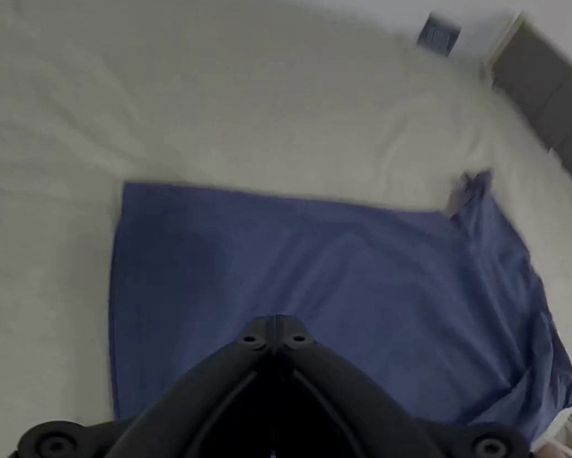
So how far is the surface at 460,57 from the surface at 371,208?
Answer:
The distance is about 1.135 m.
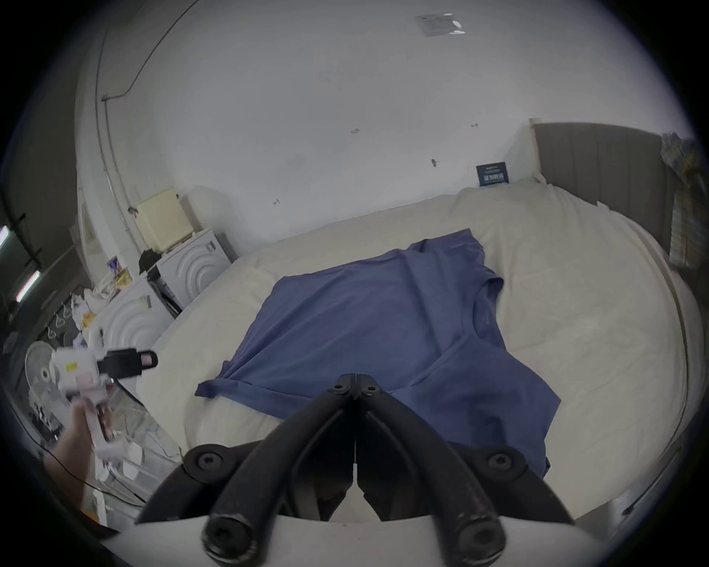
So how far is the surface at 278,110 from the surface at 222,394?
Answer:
The distance is about 1.368 m.
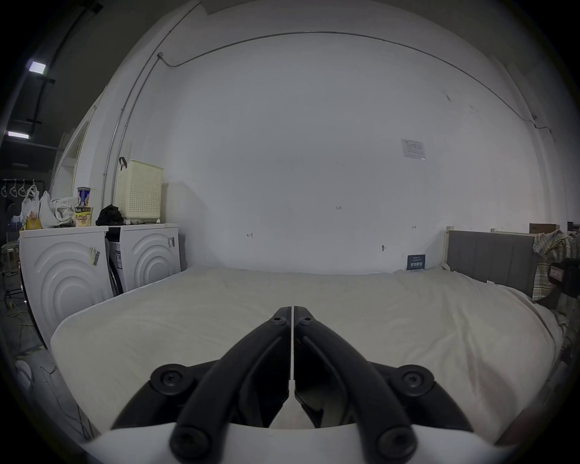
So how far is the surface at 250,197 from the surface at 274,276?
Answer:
The distance is about 0.611 m.
